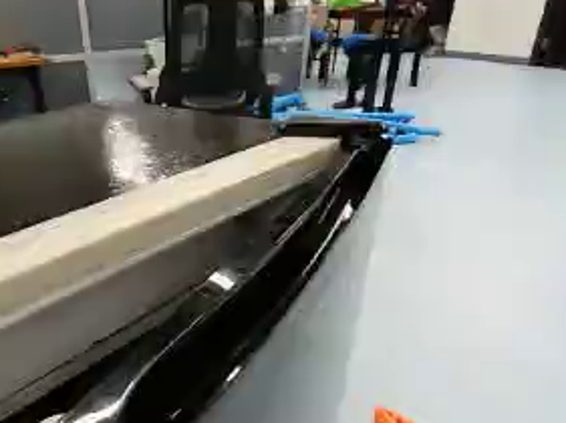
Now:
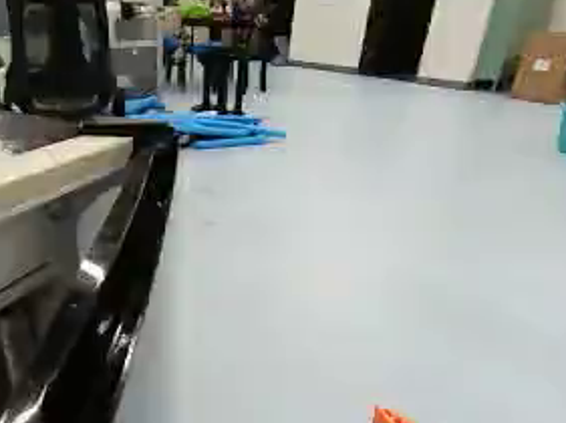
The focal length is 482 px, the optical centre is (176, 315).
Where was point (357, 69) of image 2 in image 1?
[530, 60]
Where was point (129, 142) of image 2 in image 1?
[336, 144]
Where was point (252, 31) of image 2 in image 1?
[407, 21]
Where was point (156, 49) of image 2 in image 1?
[302, 44]
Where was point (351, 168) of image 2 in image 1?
[519, 172]
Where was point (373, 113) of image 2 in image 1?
[547, 110]
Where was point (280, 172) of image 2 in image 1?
[433, 174]
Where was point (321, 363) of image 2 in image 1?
[478, 391]
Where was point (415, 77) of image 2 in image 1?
out of view
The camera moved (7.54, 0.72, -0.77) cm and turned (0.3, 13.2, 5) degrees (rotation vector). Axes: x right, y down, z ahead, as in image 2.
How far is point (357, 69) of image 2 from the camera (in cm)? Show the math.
Match in image 1: (530, 60)
Lens distortion: small
With the camera's turn undone = (530, 60) rotated by (-0.3, -13.2, -5) degrees = (362, 72)
Parallax in x = 362 - 357 = 5 px, too small to triangulate
Estimated depth ≈ 658.6 cm
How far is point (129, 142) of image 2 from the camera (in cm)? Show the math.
Match in image 1: (336, 144)
Lens distortion: small
With the camera's turn undone = (336, 144) rotated by (-0.3, -13.2, -5) degrees = (205, 146)
Parallax in x = 205 - 129 = 76 px
Pixels from centre = 205 - 176 = 29 px
Depth = (focal length × move right - pixels from centre × move ahead) / parallax = (482 × 7.54 - 29 × (-0.77)) / 76 = (3634.28 - (-22.33)) / 76 = 3656.61 / 76 = 48.1 cm
